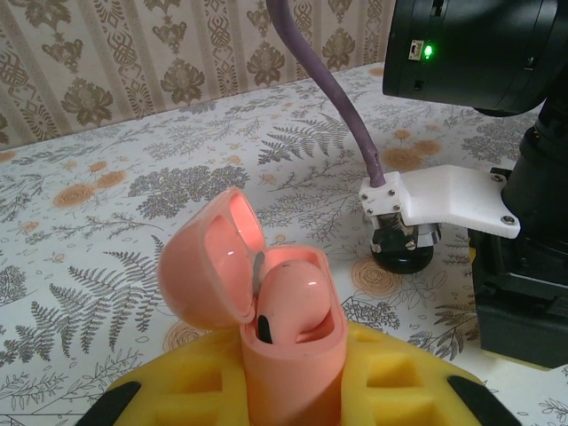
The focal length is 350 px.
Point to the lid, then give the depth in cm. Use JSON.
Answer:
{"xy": [206, 267], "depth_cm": 5.6}

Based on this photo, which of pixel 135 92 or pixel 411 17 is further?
pixel 135 92

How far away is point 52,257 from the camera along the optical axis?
309mm

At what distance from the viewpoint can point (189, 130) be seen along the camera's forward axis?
1.547 ft

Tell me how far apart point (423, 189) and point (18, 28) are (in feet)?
1.71

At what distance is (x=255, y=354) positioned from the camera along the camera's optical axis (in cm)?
6.1

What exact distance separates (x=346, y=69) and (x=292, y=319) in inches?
24.20

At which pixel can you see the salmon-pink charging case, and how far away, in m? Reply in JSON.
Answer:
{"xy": [297, 364], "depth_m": 0.059}

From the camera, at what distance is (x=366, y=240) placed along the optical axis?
305mm

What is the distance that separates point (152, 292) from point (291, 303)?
0.24 m

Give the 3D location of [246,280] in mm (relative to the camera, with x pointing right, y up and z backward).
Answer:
(-9, -14, -73)

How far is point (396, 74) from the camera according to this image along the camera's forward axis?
14.1cm

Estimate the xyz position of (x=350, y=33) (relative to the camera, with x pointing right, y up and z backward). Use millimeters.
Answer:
(112, 321, -612)

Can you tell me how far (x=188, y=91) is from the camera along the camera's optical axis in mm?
556

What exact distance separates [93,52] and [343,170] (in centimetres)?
38.4

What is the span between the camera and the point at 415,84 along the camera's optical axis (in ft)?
0.47

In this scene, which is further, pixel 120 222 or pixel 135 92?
pixel 135 92

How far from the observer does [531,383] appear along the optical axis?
0.689ft

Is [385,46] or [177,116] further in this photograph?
[385,46]
